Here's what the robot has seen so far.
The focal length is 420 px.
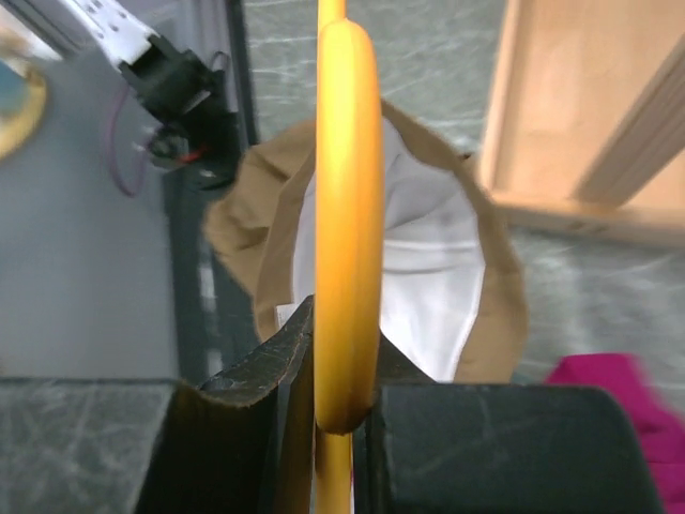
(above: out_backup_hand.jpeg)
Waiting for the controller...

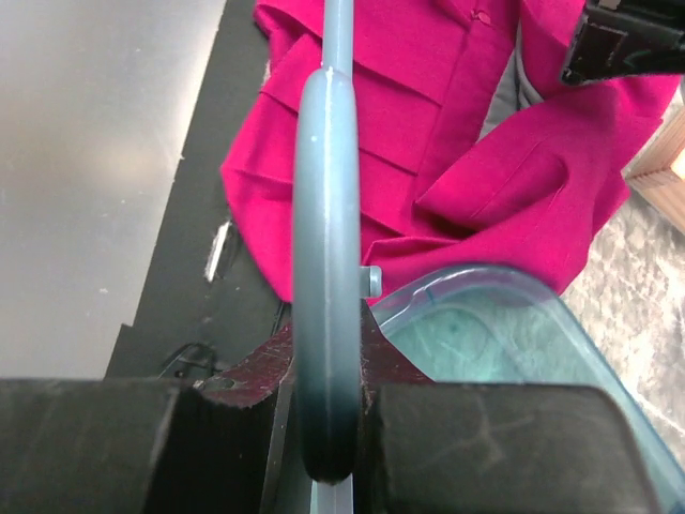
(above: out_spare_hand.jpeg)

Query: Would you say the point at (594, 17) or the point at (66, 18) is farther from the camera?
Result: point at (66, 18)
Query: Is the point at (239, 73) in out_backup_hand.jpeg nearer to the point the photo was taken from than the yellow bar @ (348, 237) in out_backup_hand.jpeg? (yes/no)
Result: No
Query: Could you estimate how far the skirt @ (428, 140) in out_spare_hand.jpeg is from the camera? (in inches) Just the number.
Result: 13.3
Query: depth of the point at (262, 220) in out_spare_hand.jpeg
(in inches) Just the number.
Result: 12.9
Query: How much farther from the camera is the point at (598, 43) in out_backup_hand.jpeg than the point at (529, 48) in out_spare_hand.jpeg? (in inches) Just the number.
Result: 8.3
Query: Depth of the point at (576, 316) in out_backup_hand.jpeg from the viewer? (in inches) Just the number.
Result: 17.1
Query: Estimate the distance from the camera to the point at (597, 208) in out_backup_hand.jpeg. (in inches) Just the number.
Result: 16.2
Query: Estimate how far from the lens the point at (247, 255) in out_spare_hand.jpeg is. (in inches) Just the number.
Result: 14.1
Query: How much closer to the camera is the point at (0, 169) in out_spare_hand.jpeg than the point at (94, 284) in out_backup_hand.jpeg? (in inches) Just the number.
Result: 9.1
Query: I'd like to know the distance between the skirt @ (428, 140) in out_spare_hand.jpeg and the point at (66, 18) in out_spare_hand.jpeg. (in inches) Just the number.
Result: 12.6
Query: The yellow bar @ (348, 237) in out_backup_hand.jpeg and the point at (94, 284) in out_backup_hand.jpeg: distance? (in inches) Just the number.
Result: 24.6
